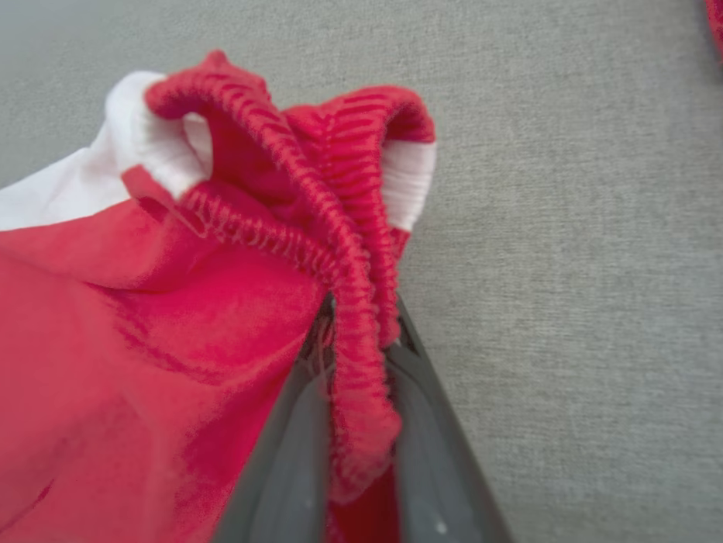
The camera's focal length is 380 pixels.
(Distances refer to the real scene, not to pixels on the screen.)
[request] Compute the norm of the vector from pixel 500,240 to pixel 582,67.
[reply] around 8.7 cm
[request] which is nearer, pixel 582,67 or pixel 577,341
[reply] pixel 577,341
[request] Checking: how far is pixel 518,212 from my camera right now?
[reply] around 14.4 cm
